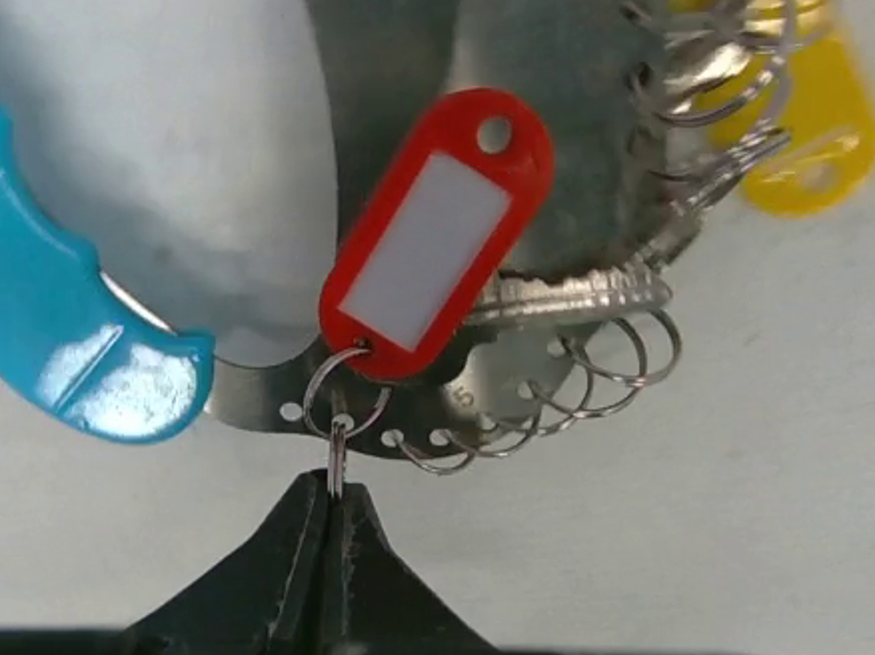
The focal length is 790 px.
- Estimate the actual length of the red tag at (468,178).
1: 8 centimetres
2: 5 centimetres
3: 3 centimetres
- 2
- With the gripper opened to 0.97 centimetres, will the red tag at (468,178) fit between the fingers?
1: Yes
2: No
- 2
- how far is it the yellow tag at (832,118) to the red tag at (468,178)
1: 17 centimetres
2: 10 centimetres
3: 4 centimetres
4: 6 centimetres
- 4
